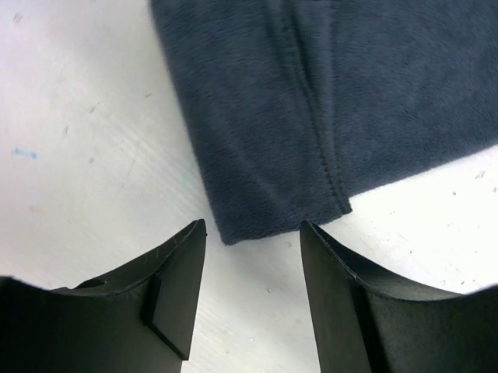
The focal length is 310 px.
Moving straight along its axis, the tool tip reaches the level of the grey cloth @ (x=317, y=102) after eight centimetres.
To center on the grey cloth, the arm must translate right.
